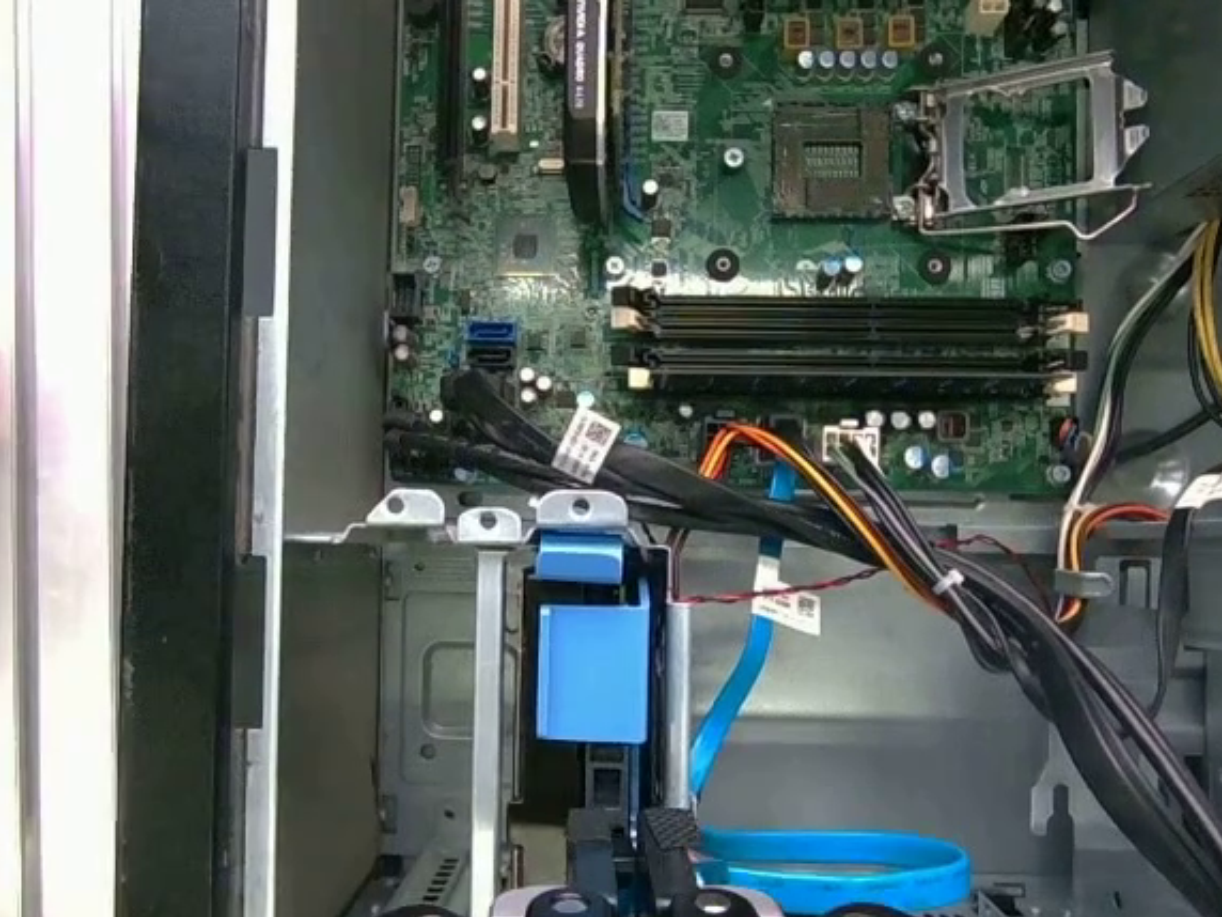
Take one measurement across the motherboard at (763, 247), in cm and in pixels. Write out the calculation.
Actual size ≈ 24.5 cm
Edge pixels: (394, 247), (1075, 247)
Size in pixels = 1075 − 394 = 681 px
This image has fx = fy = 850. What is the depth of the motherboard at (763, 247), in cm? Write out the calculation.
Depth = focal length × actual size ÷ size in pixels = 850 × 24.5 ÷ 681 = 30.6 cm
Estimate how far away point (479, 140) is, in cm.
30.8
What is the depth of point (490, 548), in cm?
16.9
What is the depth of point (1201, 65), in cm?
25.0
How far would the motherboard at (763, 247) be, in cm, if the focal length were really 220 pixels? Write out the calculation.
Depth = focal length × actual size ÷ size in pixels = 220 × 24.5 ÷ 681 = 7.9 cm
